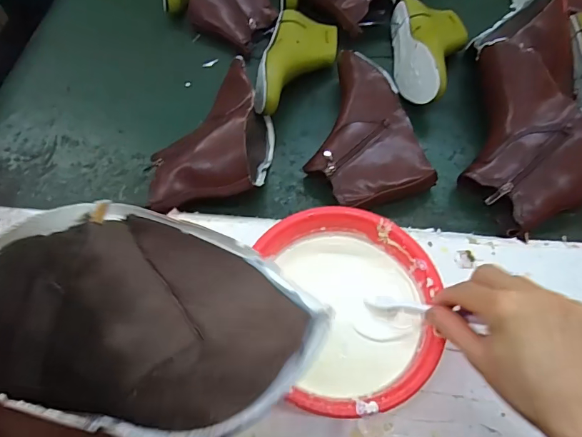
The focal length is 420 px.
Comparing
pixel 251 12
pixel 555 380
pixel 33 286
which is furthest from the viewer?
pixel 251 12

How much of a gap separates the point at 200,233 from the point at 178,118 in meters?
0.423

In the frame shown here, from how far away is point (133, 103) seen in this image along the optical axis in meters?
0.675

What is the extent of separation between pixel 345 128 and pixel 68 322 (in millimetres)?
441

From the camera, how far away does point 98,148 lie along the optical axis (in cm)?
62.4

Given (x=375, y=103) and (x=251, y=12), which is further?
(x=251, y=12)

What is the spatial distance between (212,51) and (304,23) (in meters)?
0.172

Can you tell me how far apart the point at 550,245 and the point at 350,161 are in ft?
0.828

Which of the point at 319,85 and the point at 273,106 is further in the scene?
the point at 319,85

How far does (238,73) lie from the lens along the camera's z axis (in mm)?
566

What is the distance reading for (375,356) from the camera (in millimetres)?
401

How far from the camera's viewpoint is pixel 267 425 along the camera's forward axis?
0.399 m

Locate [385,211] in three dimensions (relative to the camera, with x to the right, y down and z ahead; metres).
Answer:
(0.125, -0.009, 0.558)

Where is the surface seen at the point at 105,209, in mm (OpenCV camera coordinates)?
(-106, -5, 236)

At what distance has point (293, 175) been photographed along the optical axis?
0.591m

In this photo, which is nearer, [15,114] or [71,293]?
[71,293]

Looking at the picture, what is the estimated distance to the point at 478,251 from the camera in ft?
1.605

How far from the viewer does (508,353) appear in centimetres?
29.1

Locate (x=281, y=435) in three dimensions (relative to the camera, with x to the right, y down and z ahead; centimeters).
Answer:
(-0.9, 20.4, 39.8)

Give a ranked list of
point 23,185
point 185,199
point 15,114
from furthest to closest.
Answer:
point 15,114
point 23,185
point 185,199

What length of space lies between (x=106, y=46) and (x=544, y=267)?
0.760 meters

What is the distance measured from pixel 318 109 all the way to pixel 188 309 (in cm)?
45.7

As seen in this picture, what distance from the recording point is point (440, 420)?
412 millimetres
